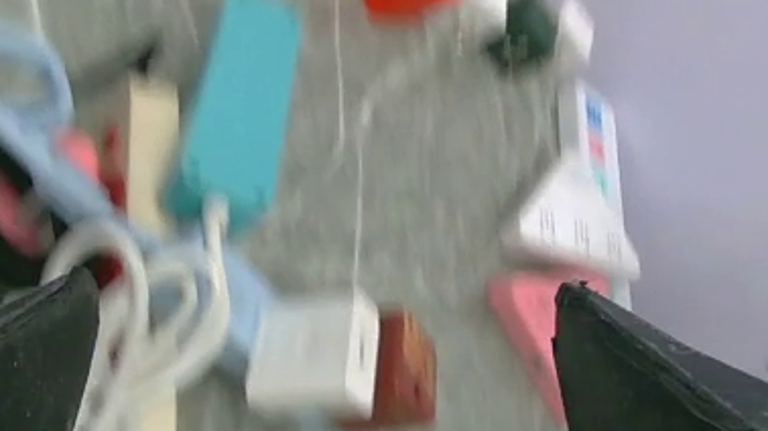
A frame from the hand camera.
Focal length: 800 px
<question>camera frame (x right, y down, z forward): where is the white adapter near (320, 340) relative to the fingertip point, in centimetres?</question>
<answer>(-1.1, 5.1, 24.5)</answer>
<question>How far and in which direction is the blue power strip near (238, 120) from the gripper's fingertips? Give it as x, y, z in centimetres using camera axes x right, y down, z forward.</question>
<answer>(-5.5, -6.0, 26.7)</answer>
